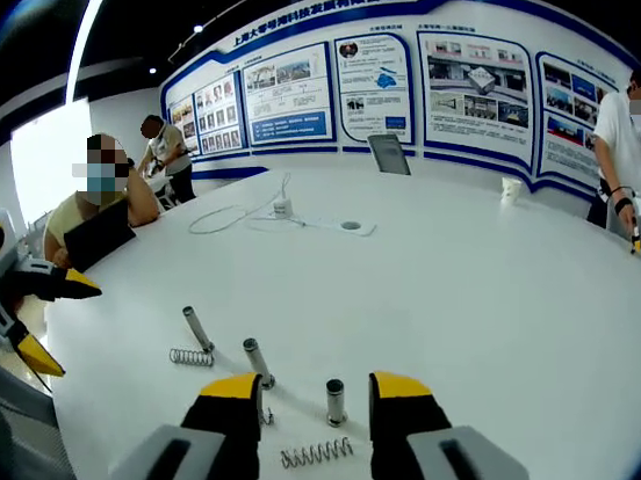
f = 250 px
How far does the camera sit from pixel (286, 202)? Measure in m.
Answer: 0.55m
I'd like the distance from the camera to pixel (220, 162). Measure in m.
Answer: 3.30m
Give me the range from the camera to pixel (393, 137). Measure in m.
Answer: 1.40m
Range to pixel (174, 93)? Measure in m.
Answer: 3.14m
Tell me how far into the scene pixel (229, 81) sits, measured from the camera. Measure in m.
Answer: 2.53m
